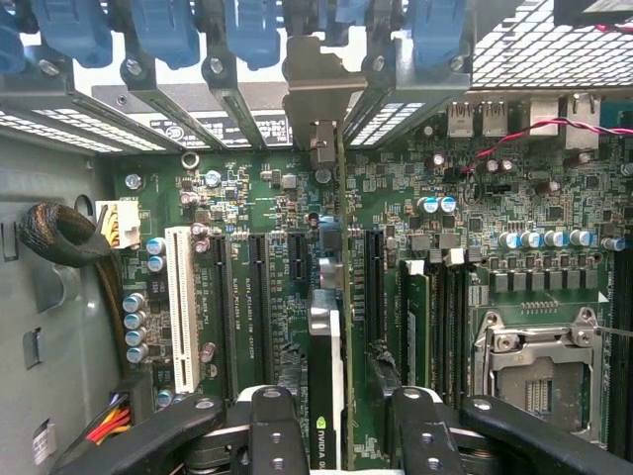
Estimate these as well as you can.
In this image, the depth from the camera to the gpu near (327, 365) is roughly 0.14 metres.
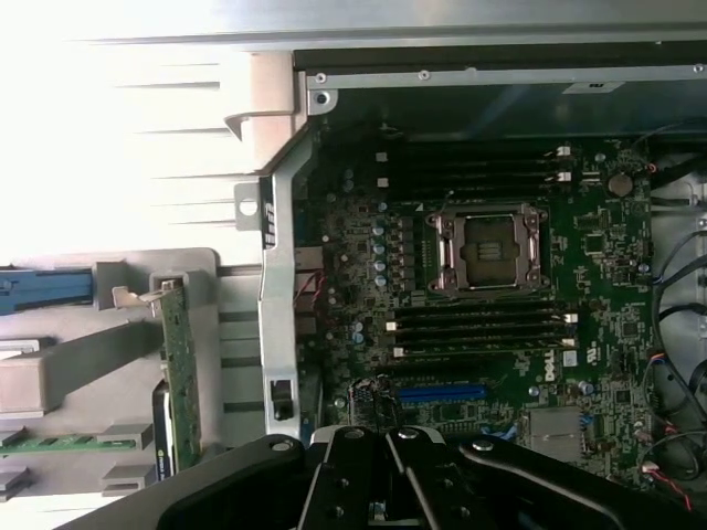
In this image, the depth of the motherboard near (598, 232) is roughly 0.37 metres.
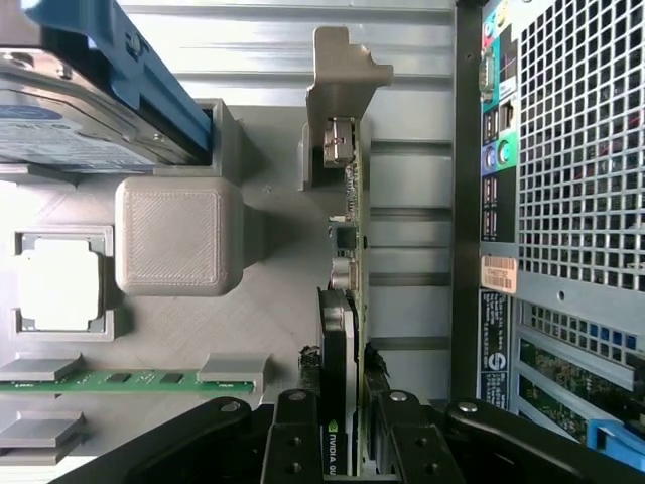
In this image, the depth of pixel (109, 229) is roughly 0.22 metres.
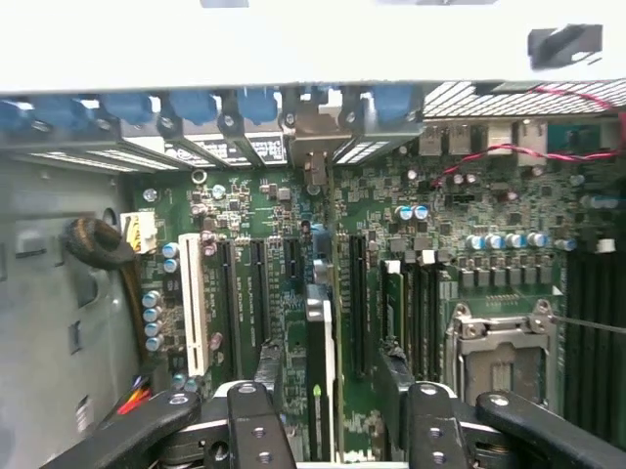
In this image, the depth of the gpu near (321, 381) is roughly 0.18 metres.
